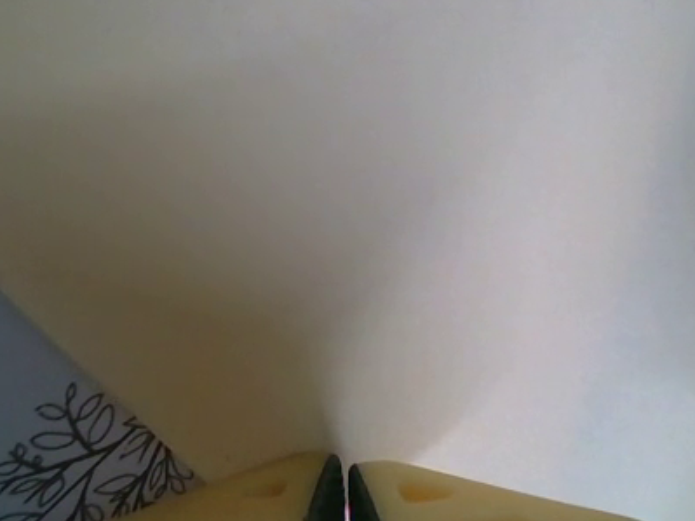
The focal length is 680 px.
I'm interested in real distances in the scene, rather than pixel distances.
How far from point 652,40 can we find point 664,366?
0.197 ft

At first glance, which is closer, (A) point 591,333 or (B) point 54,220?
(B) point 54,220

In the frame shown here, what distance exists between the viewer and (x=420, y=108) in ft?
0.26

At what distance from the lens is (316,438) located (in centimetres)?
8.9

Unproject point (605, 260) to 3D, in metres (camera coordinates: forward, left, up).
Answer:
(0.108, -0.041, 0.000)

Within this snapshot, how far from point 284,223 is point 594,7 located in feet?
0.17

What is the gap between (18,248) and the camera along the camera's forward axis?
62 millimetres

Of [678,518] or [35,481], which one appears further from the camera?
[678,518]

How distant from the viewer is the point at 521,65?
3.38 inches

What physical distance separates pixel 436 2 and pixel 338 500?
6.0 centimetres

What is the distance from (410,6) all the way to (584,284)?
0.180 feet

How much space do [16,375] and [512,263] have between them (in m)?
0.07

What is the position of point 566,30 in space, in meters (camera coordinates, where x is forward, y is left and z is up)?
(0.088, -0.029, 0.031)

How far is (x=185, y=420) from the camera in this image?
3.07 inches

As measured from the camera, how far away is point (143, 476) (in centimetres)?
7.8

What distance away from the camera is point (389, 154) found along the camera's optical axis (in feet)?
0.26

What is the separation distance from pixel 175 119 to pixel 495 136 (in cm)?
4.2

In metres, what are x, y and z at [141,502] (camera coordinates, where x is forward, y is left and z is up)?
(0.080, 0.024, -0.028)

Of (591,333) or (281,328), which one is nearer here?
(281,328)

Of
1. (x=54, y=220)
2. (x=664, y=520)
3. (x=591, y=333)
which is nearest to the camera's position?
(x=54, y=220)

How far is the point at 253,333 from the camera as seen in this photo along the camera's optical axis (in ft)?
0.26

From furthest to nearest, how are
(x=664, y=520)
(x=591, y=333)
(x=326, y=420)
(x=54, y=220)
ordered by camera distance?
(x=664, y=520) > (x=591, y=333) > (x=326, y=420) > (x=54, y=220)

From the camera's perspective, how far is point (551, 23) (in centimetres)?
8.6
